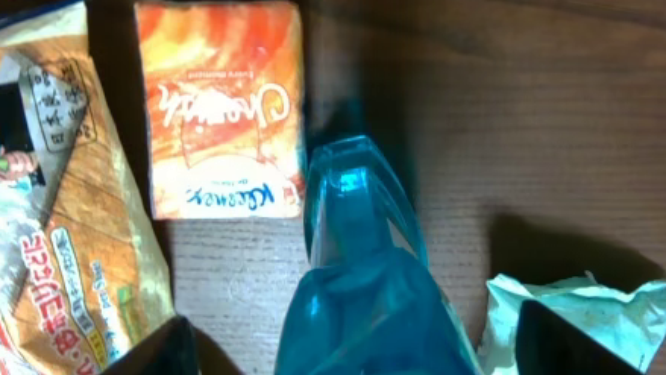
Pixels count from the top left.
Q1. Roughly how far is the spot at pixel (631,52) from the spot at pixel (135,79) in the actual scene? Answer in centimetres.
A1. 18.5

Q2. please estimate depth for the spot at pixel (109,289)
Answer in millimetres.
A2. 176

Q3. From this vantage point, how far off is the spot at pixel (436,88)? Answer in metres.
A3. 0.183

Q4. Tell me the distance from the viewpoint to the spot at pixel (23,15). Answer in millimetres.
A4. 149

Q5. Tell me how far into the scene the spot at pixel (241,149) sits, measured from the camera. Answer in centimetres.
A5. 16.2

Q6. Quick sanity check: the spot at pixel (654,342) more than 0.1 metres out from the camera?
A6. Yep

